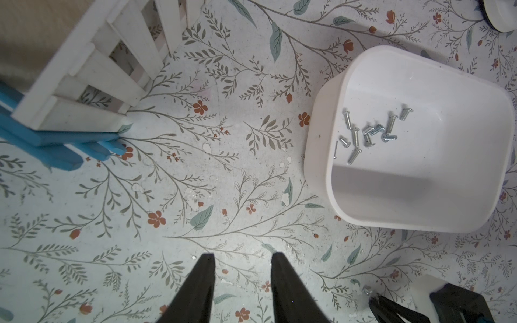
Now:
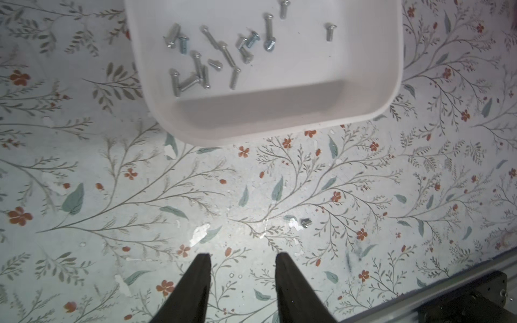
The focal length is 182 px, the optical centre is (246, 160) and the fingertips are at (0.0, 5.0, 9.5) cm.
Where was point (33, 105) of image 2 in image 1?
[201, 132]
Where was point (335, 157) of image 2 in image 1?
[403, 240]
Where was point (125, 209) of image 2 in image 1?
[236, 236]
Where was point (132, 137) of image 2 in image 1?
[263, 179]
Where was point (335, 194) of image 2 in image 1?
[394, 272]
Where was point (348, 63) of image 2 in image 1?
[437, 167]
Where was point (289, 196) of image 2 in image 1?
[360, 263]
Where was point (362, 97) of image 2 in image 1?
[443, 201]
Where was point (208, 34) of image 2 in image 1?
[347, 116]
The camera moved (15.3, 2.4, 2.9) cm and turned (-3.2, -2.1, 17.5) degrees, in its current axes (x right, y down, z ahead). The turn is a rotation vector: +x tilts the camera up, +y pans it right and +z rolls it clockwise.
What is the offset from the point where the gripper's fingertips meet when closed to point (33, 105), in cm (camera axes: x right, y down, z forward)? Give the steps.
In image 1: (201, 132)
Lens distortion: small
Corrected for the turn = (201, 132) rotated by (3.2, 2.1, -17.5) degrees = (200, 136)
Parallax in x = 200 - 33 = 167 px
Pixels from centre = 200 - 246 = -46 px
Depth = (focal length * move right - pixels from centre * move ahead) / parallax = (182 * 15.3 - (-46) * 2.9) / 167 = (2784.6 - (-133.4)) / 167 = 2918 / 167 = 17.5 cm
Right of the camera ~ -20.6 cm
Down from the camera ~ -5.0 cm
Offset = (right, down, depth) - fingertips = (-20.6, -5.0, 17.5) - (0.0, 5.0, 9.5) = (-20.6, -10.0, 8.0) cm
Between the fingers? no
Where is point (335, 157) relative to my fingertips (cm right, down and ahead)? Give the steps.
In image 1: (403, 240)
Lens distortion: small
Corrected for the turn = (403, 240) rotated by (3.2, 2.1, -17.5) degrees = (428, 178)
Parallax in x = 428 - 335 = 93 px
Pixels from centre = 428 - 246 = 182 px
Depth = (focal length * move right - pixels from centre * move ahead) / parallax = (182 * 15.3 - 182 * 2.9) / 93 = (2784.6 - 527.8) / 93 = 2256.8 / 93 = 24.3 cm
Right of the camera = (x - centre x) * depth / focal length = (335 - 246) * 24.3 / 182 = 11.9 cm
Down from the camera = (y - centre y) * depth / focal length = (157 - 160) * 24.3 / 182 = -0.4 cm
Offset = (right, down, depth) - fingertips = (11.9, -0.4, 24.3) - (0.0, 5.0, 9.5) = (11.9, -5.4, 14.8) cm
Between the fingers? no
